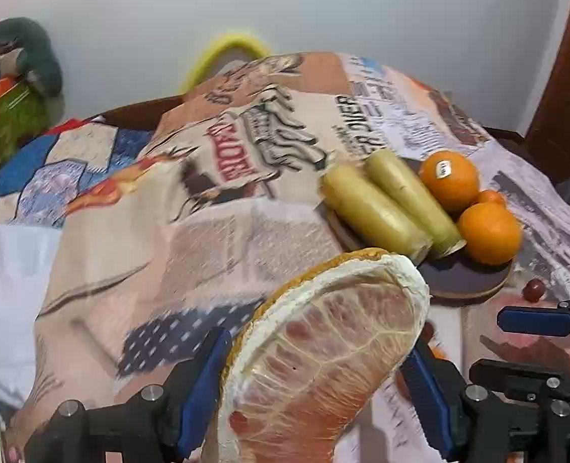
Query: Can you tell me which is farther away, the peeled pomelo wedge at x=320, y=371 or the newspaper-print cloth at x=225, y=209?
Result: newspaper-print cloth
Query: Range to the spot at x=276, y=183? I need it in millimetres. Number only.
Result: 294
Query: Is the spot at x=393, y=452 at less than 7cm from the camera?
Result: No
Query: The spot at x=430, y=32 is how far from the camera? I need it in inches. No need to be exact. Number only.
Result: 51
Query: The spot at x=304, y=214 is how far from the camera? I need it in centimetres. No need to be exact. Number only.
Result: 27
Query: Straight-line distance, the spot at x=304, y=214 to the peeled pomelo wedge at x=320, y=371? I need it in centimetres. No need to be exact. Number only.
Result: 19
